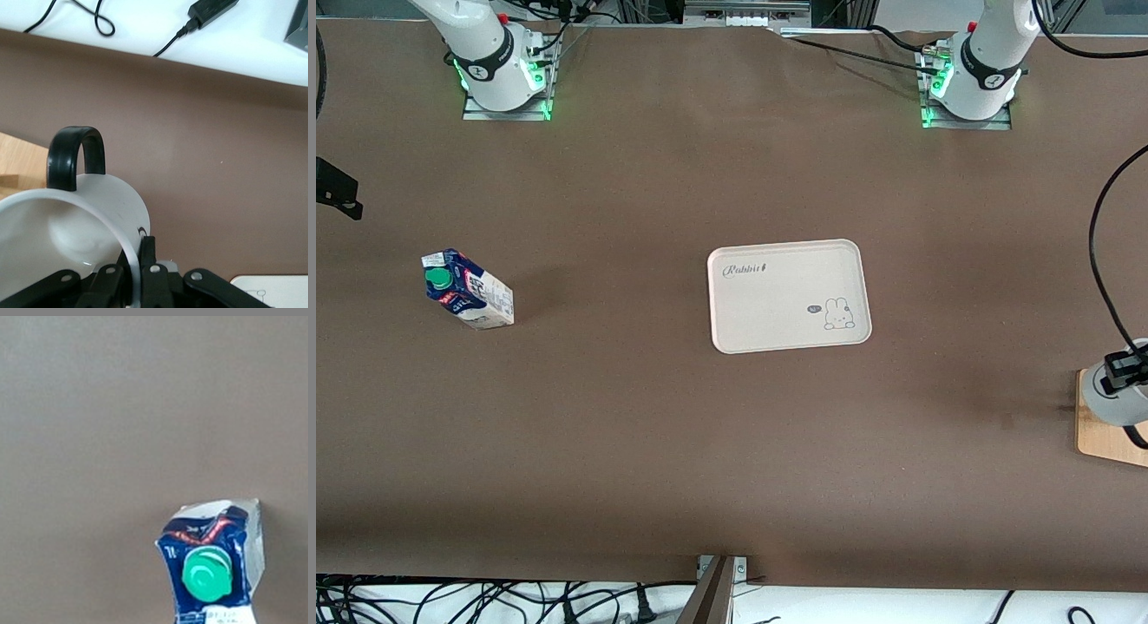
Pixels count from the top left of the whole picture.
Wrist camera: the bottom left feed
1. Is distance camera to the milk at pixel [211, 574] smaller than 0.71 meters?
Yes
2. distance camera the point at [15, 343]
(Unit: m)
0.582 meters
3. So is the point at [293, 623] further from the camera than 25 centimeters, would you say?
Yes
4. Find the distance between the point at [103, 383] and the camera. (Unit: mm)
567 millimeters
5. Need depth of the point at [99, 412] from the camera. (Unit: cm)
57.0 centimeters
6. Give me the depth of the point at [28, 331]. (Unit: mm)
579 millimeters
